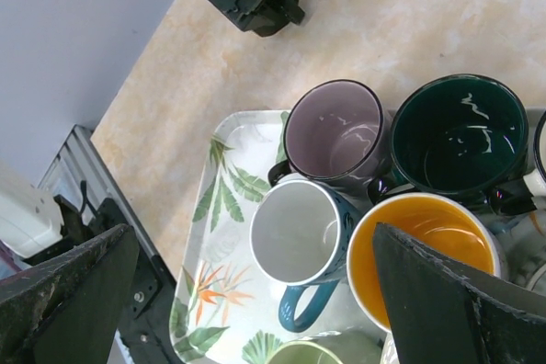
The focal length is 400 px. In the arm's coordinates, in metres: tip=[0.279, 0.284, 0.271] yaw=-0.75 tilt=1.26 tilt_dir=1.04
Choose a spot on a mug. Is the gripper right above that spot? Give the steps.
Mug: pixel (303, 221)
Going straight down, the gripper lands at: (418, 278)
Error right in the picture ≈ -0.071 m
Error up in the picture ≈ 0.046 m
Picture right, in the arm's axes = (cos(yaw), sin(yaw)) = (cos(-0.75), sin(-0.75)) = (0.732, -0.682)
Picture up, in the arm's axes = (-sin(yaw), cos(yaw)) = (0.682, 0.732)
Move = error right · picture right + error up · picture up = -0.071 · (0.732, -0.682) + 0.046 · (0.682, 0.732) = (-0.021, 0.082) m
Goal = tip + move = (0.279, 0.284) + (-0.021, 0.082) = (0.258, 0.366) m
Distance to move = √((-0.021)² + 0.082²) = 0.085 m
Lined up (within 0.02 m)? 0.085 ≥ 0.02, so no
